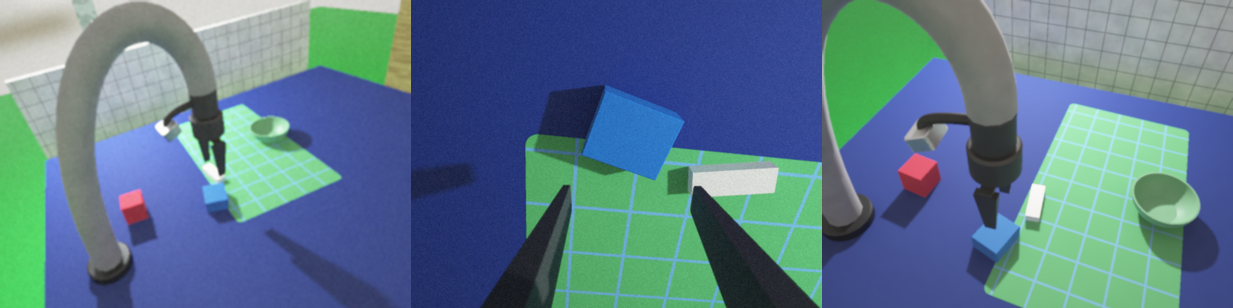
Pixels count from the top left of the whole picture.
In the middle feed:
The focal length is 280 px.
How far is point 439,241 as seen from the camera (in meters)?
0.277

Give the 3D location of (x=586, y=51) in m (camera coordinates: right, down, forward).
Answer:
(-0.023, -0.079, 0.212)

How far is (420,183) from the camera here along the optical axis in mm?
252

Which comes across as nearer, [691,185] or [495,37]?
[495,37]

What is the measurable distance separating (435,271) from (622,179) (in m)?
0.223

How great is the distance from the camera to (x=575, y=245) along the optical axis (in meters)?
0.281

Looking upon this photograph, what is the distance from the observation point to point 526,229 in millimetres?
273

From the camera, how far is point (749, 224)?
10.83 inches

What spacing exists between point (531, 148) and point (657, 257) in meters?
0.169

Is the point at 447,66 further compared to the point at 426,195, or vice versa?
the point at 426,195

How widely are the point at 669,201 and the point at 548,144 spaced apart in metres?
0.124

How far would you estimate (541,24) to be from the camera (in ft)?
0.671

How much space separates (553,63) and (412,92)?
0.117 metres

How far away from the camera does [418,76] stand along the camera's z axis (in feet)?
0.711

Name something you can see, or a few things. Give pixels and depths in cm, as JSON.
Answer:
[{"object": "block", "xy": [734, 177], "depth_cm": 23.9}, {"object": "box", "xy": [631, 133], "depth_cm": 20.6}]

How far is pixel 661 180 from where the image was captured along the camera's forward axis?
0.255 meters

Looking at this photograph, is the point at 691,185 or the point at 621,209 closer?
the point at 691,185

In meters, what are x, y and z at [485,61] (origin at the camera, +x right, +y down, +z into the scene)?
(-0.101, -0.071, 0.214)
